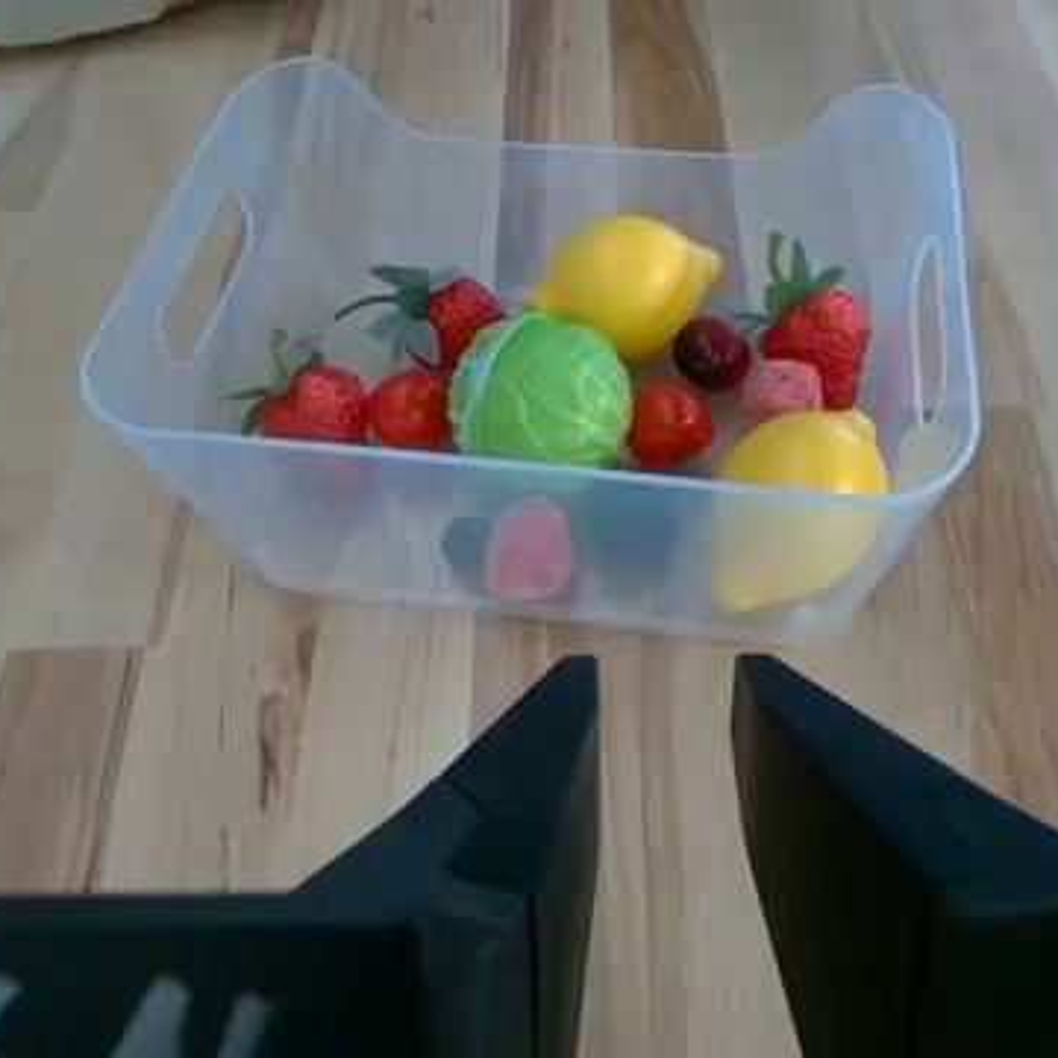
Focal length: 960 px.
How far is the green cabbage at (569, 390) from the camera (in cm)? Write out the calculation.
Actual span ≈ 4.9 cm
Opposite edges: (452, 378), (633, 397)
Span in pixels = √((633 - 452)² + (397 - 378)²) = 182 px
Distance = focal length × actual span / span in pixels = 960 × 4.9 / 182 = 25.8 cm
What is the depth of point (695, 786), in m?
0.24
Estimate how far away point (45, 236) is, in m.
0.36
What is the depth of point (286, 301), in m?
0.31
